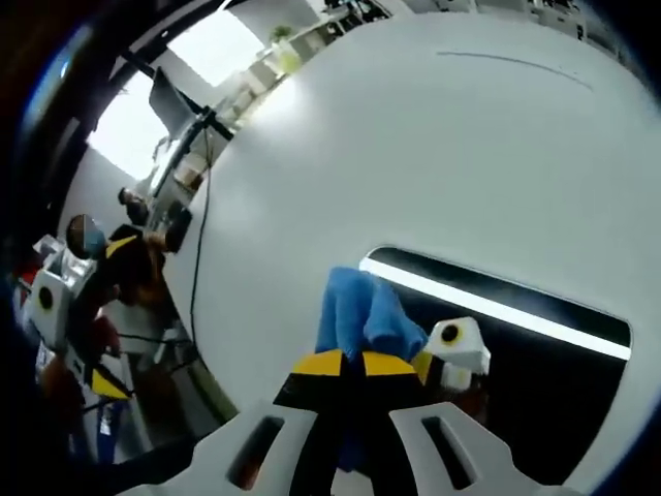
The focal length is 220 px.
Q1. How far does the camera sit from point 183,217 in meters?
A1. 0.384 metres

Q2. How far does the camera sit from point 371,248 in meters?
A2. 0.163 metres

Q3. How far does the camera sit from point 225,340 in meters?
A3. 0.206 metres

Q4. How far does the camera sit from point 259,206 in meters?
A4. 0.258 metres

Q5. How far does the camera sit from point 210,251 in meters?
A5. 0.288 metres

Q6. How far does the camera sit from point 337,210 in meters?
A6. 0.193 metres

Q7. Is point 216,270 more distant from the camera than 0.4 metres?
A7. no

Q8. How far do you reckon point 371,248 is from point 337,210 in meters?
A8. 0.053 metres

